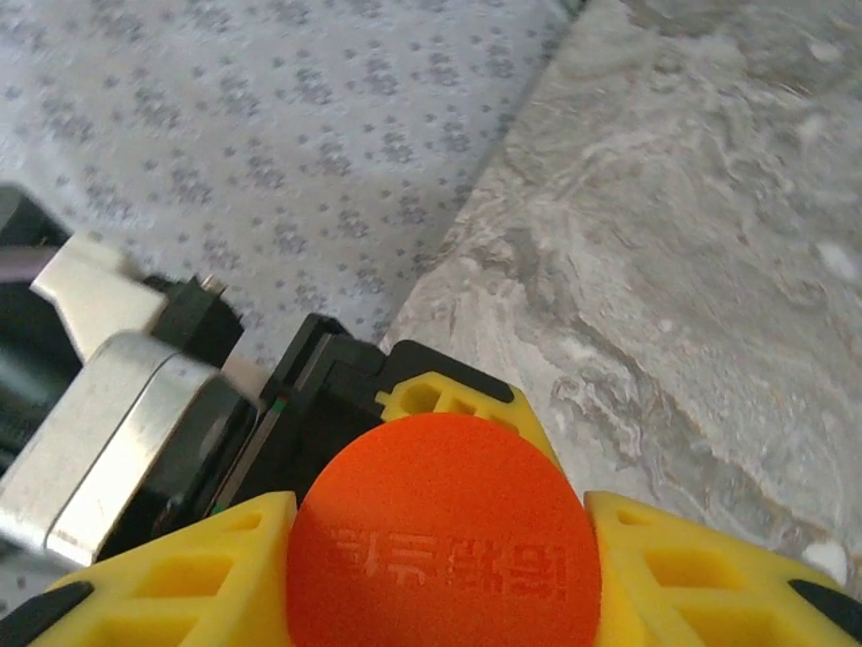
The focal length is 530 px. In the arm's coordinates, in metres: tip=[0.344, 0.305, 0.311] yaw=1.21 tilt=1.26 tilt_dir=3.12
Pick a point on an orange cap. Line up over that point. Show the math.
Orange cap: pixel (441, 535)
Spot straight below the gripper: (438, 523)
Gap right in the image ≈ 0.010 m
Gap up in the image ≈ -0.006 m
Image right, in the arm's axes = (cos(yaw), sin(yaw)) = (cos(1.21), sin(1.21)) = (0.353, 0.936)
Image up, in the arm's axes = (-sin(yaw), cos(yaw)) = (-0.936, 0.353)
Move = gap right × image right + gap up × image up = 0.010 × (0.353, 0.936) + (-0.006) × (-0.936, 0.353) = (0.009, 0.007) m
New position = tip + move = (0.344, 0.305) + (0.009, 0.007) = (0.353, 0.312) m
Length of the move = √(0.009² + 0.007²) = 0.011 m
Lined up before the move (within 0.02 m)? 0.011 < 0.02, so yes
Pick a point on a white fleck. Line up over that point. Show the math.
White fleck: pixel (837, 259)
Spot straight below the gripper: (438, 523)
Gap right in the image ≈ 0.075 m
Gap up in the image ≈ 0.205 m
Image right, in the arm's axes = (cos(yaw), sin(yaw)) = (cos(1.21), sin(1.21)) = (0.353, 0.936)
Image up, in the arm's axes = (-sin(yaw), cos(yaw)) = (-0.936, 0.353)
Move = gap right × image right + gap up × image up = 0.075 × (0.353, 0.936) + 0.205 × (-0.936, 0.353) = (-0.165, 0.143) m
New position = tip + move = (0.344, 0.305) + (-0.165, 0.143) = (0.179, 0.448) m
Length of the move = √((-0.165)² + 0.143²) = 0.218 m
Lined up before the move (within 0.02 m)? 0.218 ≥ 0.02, so no
